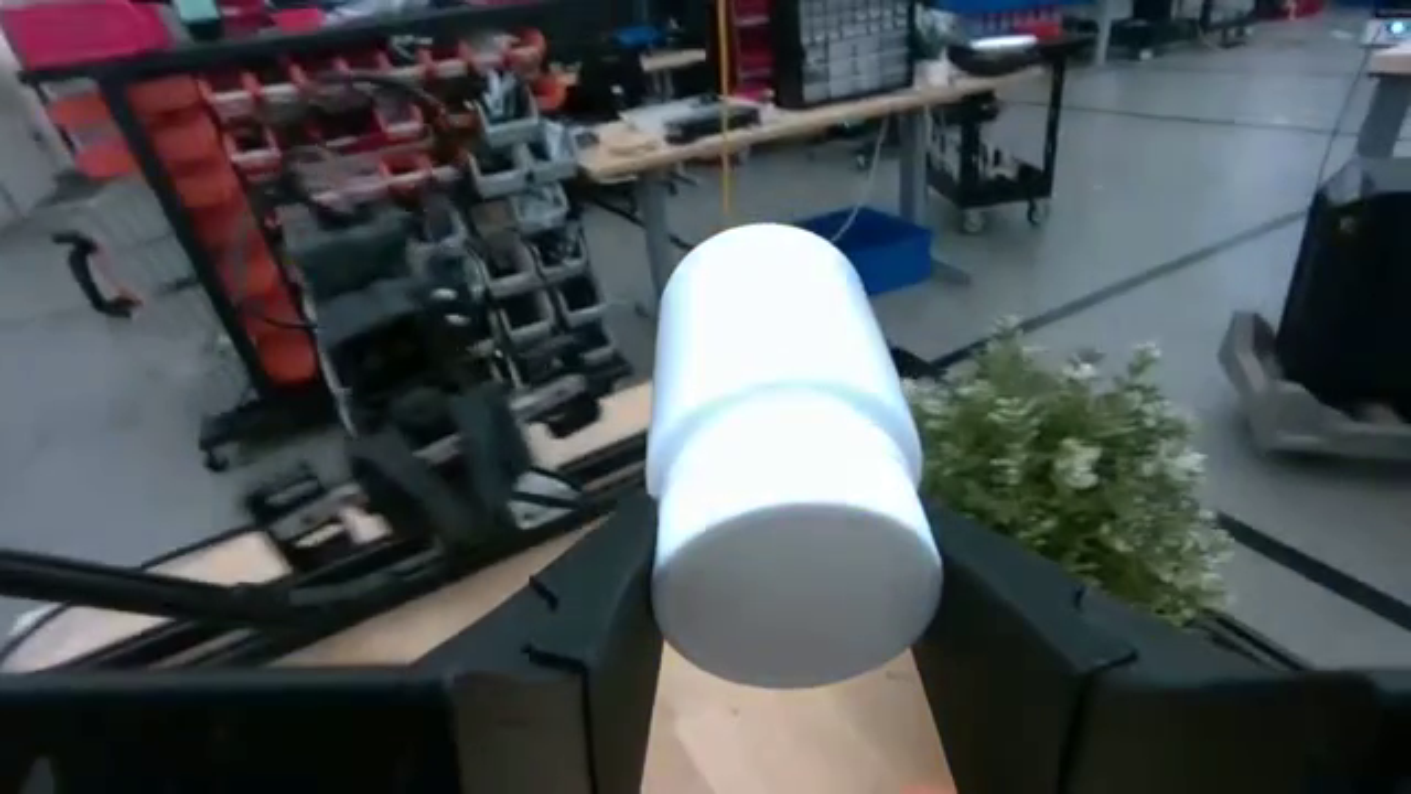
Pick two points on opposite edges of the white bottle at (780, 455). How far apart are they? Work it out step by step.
Real size ≈ 3.7 cm
Edge pixels: (648, 463), (919, 448)
Size in pixels = √((919 - 648)² + (463 - 448)²) = 271 px
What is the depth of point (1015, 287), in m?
2.93
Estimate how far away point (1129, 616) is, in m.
0.07
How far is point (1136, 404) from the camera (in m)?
0.33
